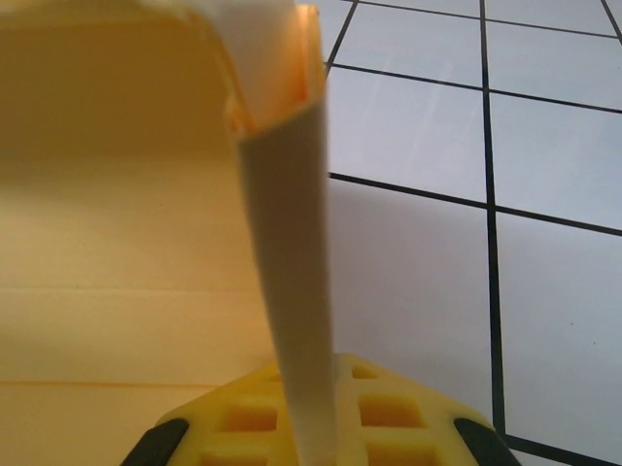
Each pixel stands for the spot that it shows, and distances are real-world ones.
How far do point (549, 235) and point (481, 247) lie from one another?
0.033 m

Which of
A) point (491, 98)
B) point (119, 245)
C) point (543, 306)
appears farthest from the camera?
point (491, 98)

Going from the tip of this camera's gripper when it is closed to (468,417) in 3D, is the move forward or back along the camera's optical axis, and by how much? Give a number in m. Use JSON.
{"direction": "back", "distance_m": 0.031}

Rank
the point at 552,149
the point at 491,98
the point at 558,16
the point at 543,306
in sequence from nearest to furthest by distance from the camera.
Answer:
the point at 543,306
the point at 552,149
the point at 491,98
the point at 558,16

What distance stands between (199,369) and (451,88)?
0.703ft

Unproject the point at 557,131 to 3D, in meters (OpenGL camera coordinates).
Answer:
(0.139, 0.060, -0.214)

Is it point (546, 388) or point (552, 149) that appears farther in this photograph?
point (552, 149)

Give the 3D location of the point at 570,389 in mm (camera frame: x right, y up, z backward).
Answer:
(89, -52, -130)

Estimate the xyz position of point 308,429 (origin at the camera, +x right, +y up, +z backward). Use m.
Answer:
(0.000, -0.027, -0.053)

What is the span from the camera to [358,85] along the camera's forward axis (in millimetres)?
236

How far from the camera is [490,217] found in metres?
0.175

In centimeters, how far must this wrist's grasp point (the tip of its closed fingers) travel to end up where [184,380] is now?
5.8

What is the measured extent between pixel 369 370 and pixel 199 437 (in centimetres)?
3.7

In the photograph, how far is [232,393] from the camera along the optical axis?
0.236ft

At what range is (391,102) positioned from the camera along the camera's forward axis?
22.6cm

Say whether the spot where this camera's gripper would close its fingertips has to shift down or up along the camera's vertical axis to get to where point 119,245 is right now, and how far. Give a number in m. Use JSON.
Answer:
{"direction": "up", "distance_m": 0.032}

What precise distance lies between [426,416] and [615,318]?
0.421ft

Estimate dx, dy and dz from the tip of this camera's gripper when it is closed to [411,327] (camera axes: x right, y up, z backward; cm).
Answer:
(3.5, 0.1, -4.9)

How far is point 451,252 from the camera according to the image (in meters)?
0.162

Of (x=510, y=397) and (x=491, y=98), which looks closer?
(x=510, y=397)

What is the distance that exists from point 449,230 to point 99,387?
148 mm

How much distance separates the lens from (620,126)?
218mm

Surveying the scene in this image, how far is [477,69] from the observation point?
0.823 feet

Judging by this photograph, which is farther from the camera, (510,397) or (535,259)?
(535,259)

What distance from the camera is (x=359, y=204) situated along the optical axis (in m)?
0.177

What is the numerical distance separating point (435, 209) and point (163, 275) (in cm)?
12.2

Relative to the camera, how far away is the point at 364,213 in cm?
17.4
